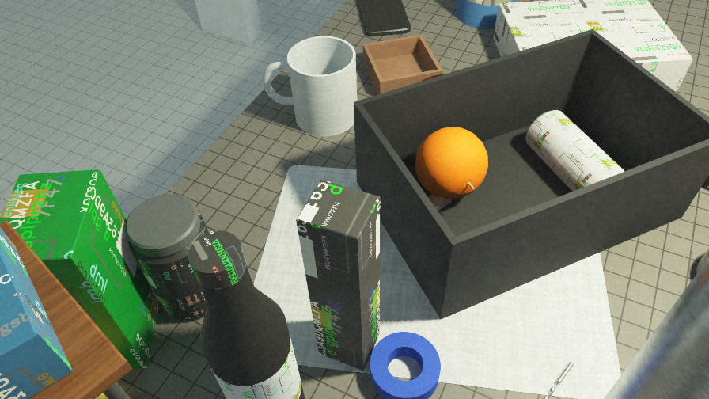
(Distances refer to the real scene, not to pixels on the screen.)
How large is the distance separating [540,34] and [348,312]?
508 mm

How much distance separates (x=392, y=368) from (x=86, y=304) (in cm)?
26.4

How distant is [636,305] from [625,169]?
186mm

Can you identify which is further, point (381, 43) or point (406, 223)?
point (381, 43)

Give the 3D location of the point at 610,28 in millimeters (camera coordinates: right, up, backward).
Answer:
(344, 230, -766)

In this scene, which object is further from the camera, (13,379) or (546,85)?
(546,85)

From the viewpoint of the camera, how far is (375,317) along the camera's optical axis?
0.499 metres

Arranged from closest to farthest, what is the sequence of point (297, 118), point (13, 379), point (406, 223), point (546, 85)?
point (13, 379), point (406, 223), point (546, 85), point (297, 118)

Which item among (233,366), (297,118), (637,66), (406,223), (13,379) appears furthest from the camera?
(297,118)

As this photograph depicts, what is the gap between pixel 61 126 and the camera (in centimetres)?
169.9

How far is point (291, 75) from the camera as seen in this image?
2.238ft

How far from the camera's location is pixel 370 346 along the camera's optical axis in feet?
1.694

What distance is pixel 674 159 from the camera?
51.6cm

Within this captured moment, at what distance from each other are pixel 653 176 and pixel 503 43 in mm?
353

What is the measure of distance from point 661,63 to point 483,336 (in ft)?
1.442

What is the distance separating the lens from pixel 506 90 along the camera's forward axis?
2.158 feet

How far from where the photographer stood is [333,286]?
427 mm

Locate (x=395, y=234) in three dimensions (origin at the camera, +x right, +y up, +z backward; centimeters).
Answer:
(4.3, -3.7, -59.8)

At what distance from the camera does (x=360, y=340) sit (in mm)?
475

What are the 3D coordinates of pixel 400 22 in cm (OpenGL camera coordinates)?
(7.1, 27.3, -88.1)

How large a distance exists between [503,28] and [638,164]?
0.278 meters

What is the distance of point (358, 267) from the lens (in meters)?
0.394

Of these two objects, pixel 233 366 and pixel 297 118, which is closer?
pixel 233 366
